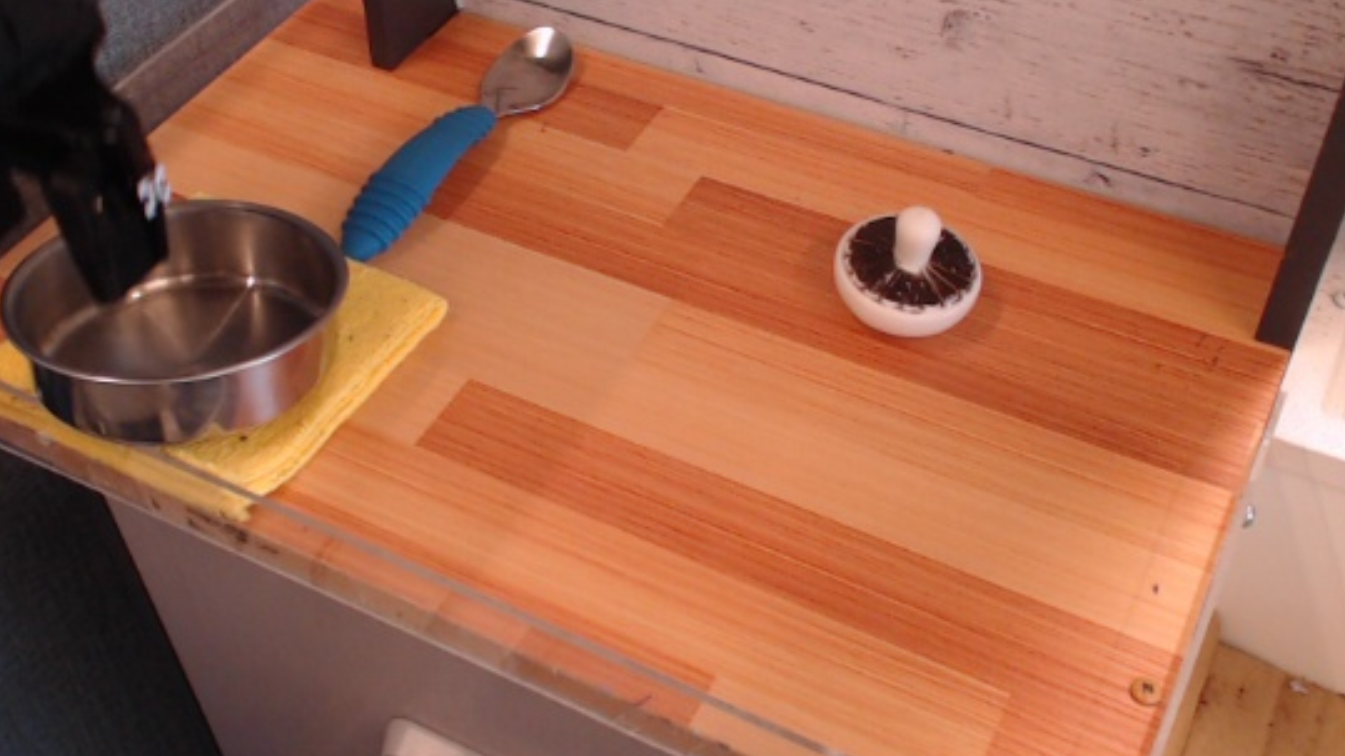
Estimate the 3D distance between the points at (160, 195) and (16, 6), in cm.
6.0
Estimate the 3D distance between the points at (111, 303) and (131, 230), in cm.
2.2
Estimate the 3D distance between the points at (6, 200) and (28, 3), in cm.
8.7
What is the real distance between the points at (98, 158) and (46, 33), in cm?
3.8
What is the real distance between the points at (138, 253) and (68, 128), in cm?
5.5
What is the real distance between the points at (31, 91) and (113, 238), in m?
0.044
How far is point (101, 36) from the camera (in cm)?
42.5
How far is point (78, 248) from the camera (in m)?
0.419
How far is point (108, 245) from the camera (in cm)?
41.6
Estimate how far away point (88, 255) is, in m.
0.420
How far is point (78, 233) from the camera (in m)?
0.413
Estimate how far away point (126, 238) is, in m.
0.435
